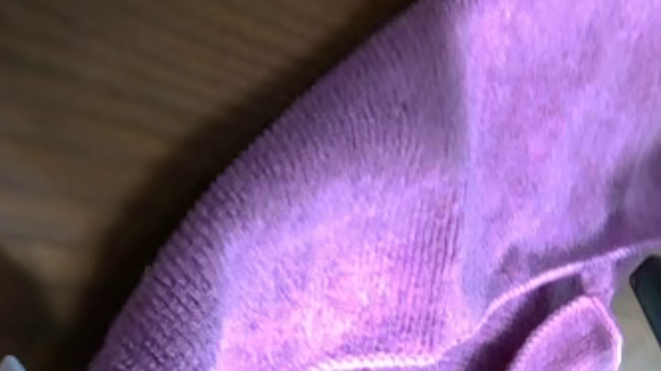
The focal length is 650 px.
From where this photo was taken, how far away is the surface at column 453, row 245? 5.9in
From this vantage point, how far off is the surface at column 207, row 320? 4.3in
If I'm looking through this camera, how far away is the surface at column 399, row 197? 5.4in
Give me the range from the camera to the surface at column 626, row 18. 7.8in
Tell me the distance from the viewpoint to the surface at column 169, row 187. 4.8in
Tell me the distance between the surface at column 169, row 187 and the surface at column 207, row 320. 1.1in
